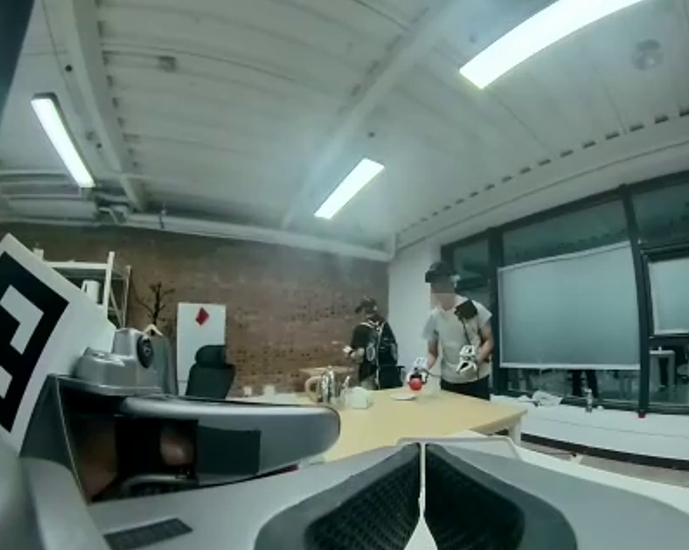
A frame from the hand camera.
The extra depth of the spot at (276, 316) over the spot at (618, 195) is 2.1 m.
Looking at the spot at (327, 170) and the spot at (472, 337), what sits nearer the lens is the spot at (472, 337).
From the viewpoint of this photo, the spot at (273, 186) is 3.1 m away.
